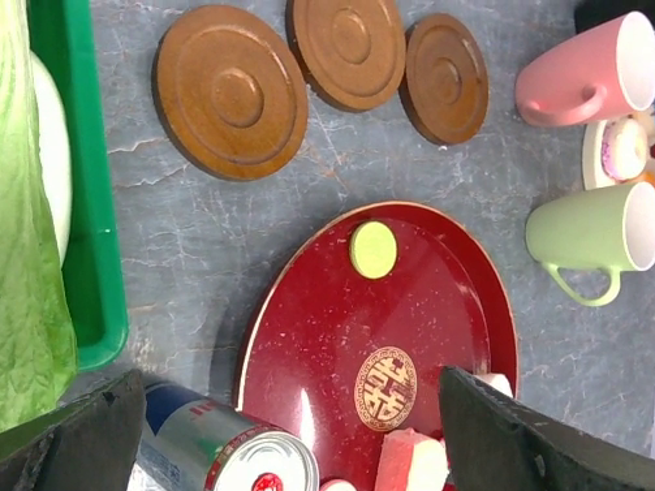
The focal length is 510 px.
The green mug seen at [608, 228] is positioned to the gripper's right.
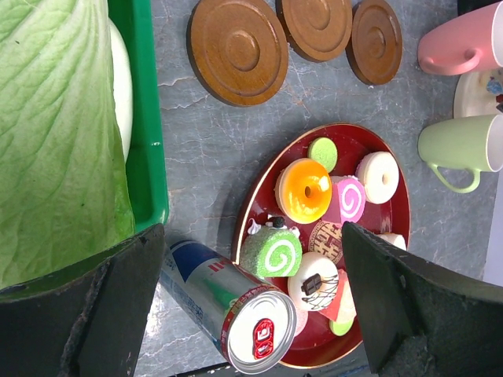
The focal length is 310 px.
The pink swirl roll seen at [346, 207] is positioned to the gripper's right.
